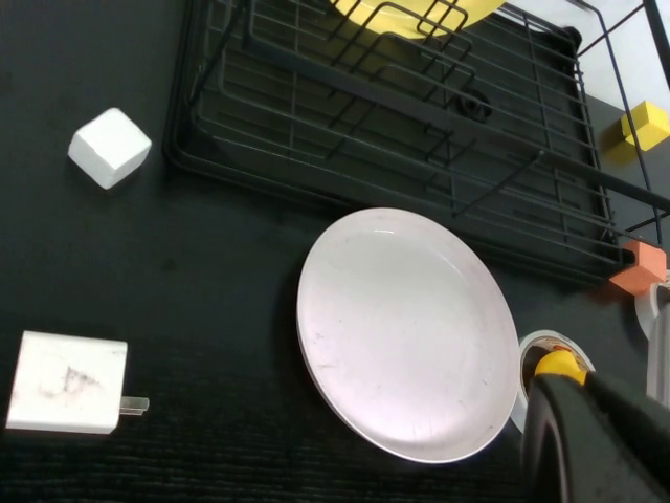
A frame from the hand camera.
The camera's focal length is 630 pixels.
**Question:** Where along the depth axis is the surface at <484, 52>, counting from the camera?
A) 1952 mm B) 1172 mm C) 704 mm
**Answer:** C)

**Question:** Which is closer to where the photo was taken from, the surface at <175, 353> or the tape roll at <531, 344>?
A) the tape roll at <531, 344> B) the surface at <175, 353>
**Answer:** B)

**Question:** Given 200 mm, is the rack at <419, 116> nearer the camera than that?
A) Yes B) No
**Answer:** B)

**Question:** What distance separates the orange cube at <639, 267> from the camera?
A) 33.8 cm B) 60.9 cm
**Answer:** B)

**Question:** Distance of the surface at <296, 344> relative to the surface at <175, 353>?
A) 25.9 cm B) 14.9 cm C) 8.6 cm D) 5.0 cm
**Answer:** C)

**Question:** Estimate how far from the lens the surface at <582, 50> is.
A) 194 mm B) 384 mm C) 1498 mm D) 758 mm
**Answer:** D)

